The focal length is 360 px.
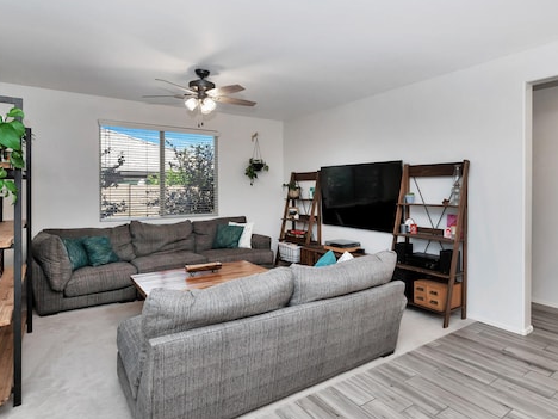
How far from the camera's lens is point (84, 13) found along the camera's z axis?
108 inches

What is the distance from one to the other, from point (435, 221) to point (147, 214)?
4075 mm

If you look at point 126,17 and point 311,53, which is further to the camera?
point 311,53

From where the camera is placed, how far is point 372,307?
2526 millimetres

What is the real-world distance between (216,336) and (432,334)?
7.42 ft

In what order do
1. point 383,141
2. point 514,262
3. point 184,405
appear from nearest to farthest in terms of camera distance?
point 184,405 → point 514,262 → point 383,141

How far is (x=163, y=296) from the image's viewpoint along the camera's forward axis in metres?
1.83

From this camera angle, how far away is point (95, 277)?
13.5 ft

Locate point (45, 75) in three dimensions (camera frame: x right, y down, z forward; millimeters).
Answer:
(-2581, -1487, 4259)

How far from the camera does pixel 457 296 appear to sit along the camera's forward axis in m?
3.58

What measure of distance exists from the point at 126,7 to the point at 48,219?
330 cm

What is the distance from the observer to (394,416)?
6.79 feet

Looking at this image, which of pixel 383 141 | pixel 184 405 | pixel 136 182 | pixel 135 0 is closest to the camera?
pixel 184 405

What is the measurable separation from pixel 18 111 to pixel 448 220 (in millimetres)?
3733

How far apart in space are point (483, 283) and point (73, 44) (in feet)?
14.6

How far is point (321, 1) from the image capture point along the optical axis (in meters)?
2.45

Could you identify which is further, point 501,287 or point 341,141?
point 341,141

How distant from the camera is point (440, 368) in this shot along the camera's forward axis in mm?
2610

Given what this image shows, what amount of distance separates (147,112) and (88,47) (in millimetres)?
2112

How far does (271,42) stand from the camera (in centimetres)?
314

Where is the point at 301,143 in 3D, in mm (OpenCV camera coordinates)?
(400, -1129, 6206)

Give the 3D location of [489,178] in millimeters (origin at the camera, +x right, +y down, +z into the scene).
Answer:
(2098, -307, 3414)

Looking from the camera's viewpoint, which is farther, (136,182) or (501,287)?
(136,182)
